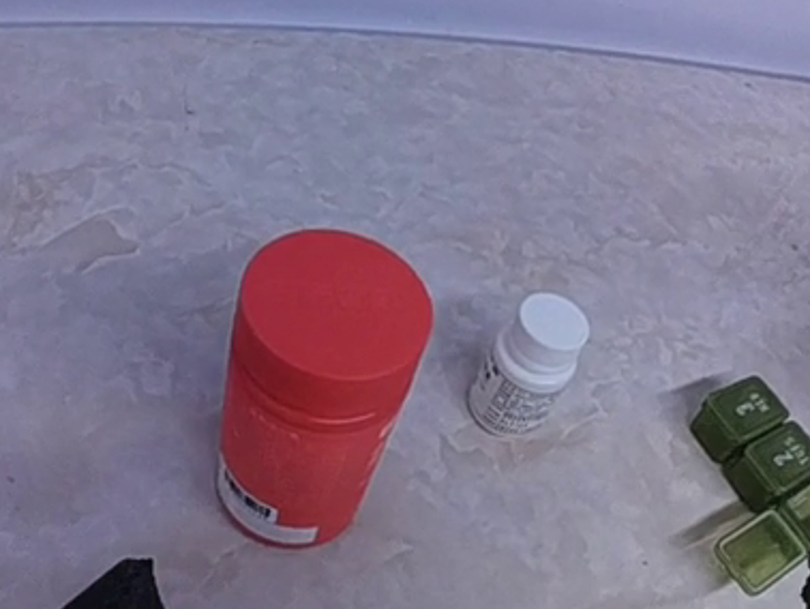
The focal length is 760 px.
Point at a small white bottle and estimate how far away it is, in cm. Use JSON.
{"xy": [532, 359], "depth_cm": 27.9}
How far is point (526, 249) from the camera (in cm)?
40.4
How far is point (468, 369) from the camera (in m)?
0.330
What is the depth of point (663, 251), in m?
0.443
